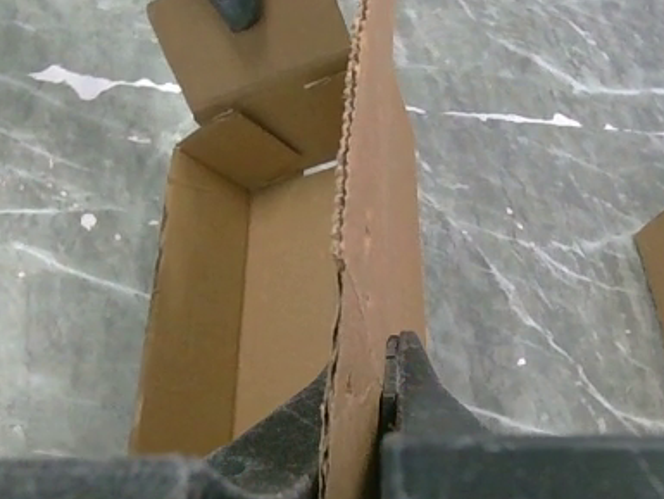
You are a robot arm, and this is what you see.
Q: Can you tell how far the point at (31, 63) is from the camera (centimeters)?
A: Close to 37 centimeters.
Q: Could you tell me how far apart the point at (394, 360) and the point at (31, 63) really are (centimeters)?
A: I get 32 centimeters.
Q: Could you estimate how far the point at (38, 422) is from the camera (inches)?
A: The camera is 11 inches from the point at (38, 422).
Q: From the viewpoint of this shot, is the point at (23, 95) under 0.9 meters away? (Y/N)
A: Y
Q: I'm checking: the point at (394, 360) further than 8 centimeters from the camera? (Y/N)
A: Y
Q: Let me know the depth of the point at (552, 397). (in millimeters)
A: Looks like 344 millimeters.
